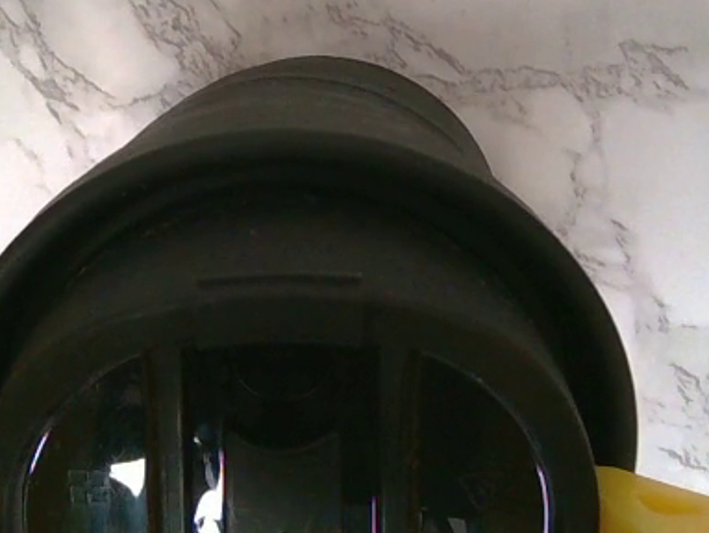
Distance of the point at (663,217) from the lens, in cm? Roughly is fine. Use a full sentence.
Along the camera's viewing axis, the point at (663,217) is 18 cm out.
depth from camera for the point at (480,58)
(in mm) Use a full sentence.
From the lens, the point at (480,58) is about 168 mm away.
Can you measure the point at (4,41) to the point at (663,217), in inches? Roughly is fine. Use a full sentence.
The distance separating the point at (4,41) and the point at (663,217) is roughly 7 in.
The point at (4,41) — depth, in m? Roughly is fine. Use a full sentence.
Along the camera's viewing axis, the point at (4,41) is 0.18 m out.
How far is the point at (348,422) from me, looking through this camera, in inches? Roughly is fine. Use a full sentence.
The camera is separated from the point at (348,422) by 3 in.
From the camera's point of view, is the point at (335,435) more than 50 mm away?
yep
